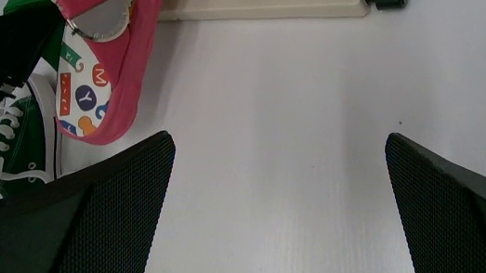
Input: If you subtract the horizontal image position of the green sneaker at (23, 147) from that of the pink flip-flop at (110, 33), measured from the left edge, is the result positive?
[A] yes
[B] no
Output: A
Input: If this photo were mirrored horizontally, which would appear on the left, the pink flip-flop at (110, 33) or the green sneaker at (23, 147)?
[A] the pink flip-flop
[B] the green sneaker
Output: A
